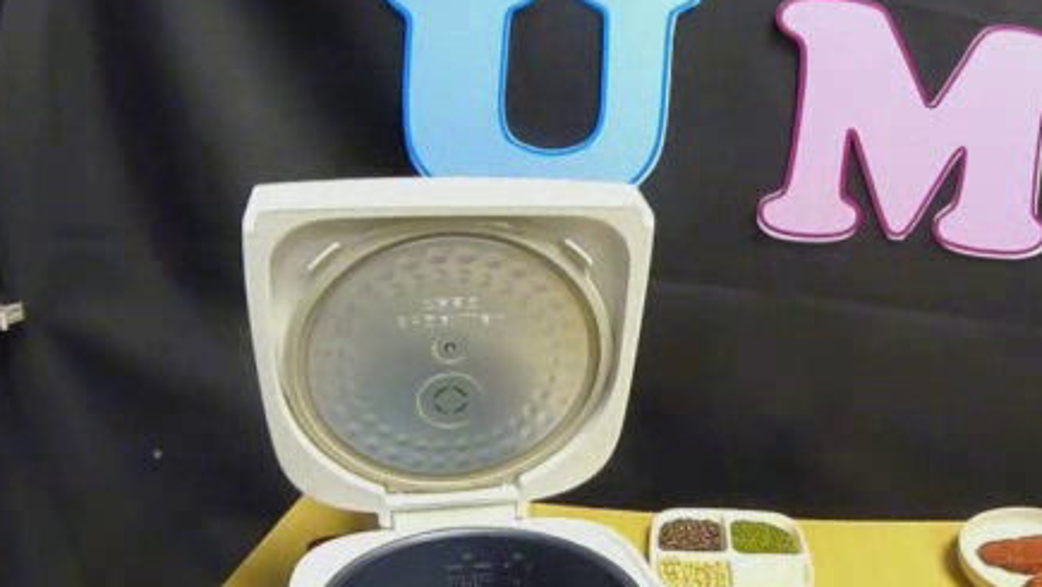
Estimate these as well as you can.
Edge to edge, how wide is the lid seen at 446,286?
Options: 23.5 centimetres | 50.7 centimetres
23.5 centimetres
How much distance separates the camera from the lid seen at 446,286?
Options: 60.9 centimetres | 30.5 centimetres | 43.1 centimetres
43.1 centimetres
